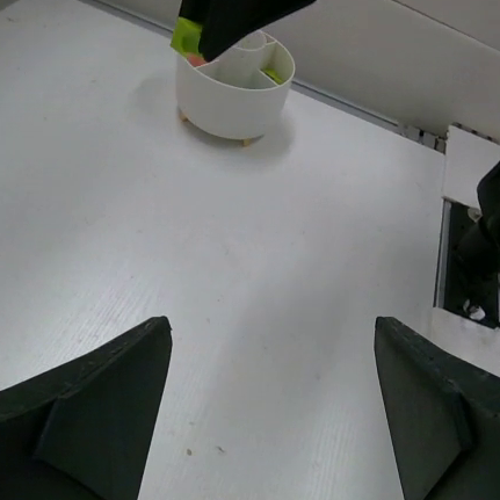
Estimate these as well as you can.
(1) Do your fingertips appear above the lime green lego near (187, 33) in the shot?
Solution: No.
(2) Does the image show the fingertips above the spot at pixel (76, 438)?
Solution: Yes.
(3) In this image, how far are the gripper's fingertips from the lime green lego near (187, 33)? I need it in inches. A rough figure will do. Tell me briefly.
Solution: It measures 7 in.
